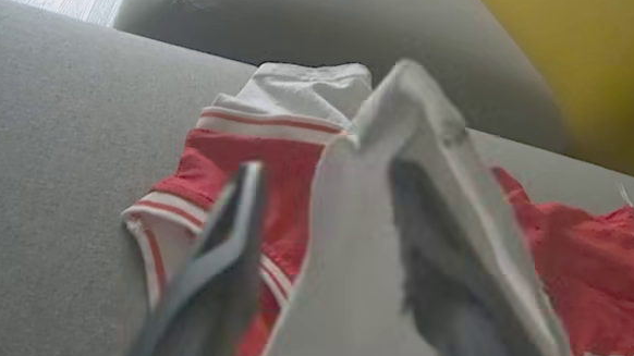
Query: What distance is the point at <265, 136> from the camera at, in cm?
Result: Its depth is about 28.0 cm.
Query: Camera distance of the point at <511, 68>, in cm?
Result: Around 68.9 cm.
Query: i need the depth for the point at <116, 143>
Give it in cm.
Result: Estimated at 26.4 cm.
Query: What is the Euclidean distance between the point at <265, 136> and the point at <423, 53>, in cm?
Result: About 37.1 cm apart.
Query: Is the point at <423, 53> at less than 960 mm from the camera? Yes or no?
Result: yes
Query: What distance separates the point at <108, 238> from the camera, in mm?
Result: Somewhere near 221 mm.
